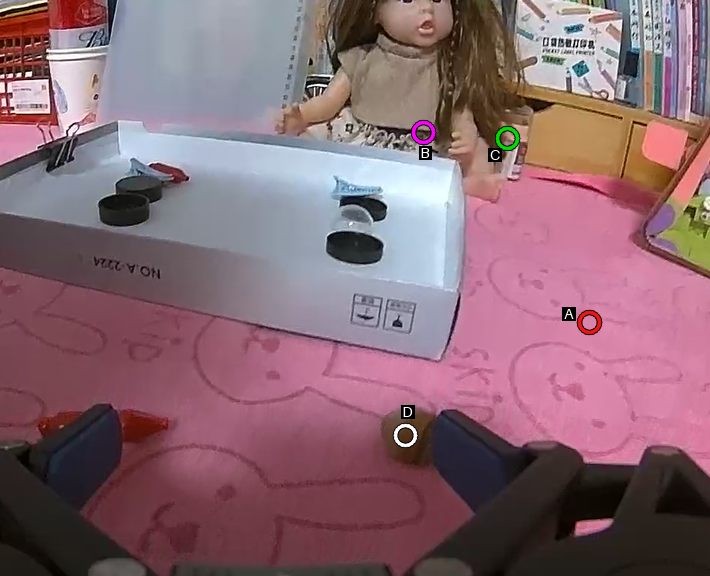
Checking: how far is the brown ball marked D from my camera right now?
approximately 0.186 meters
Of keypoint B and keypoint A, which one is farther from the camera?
keypoint B
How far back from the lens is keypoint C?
approximately 0.496 meters
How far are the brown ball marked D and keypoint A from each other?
approximately 0.162 meters
